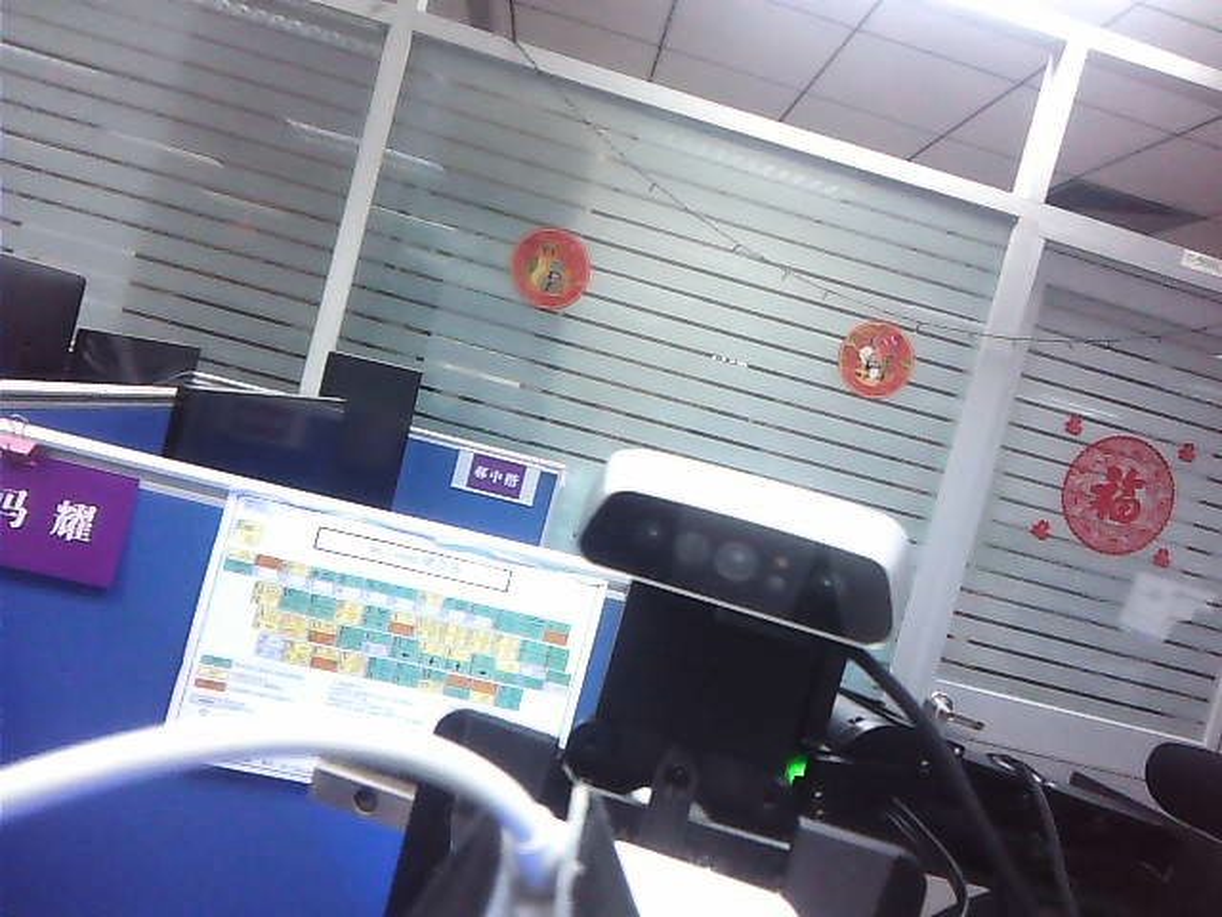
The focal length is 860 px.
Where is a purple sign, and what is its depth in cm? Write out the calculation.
Position in the image: (65, 514)
Edges: (48, 574), (71, 463)
Size in the image = √((71 - 48)² + (574 - 463)²) = 113 px
Real size ≈ 7.6 cm
Depth = focal length × real size / size in the image = 860 × 7.6 / 113 = 57.8 cm
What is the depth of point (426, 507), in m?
1.594
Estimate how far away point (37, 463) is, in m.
0.579
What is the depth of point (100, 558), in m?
0.588
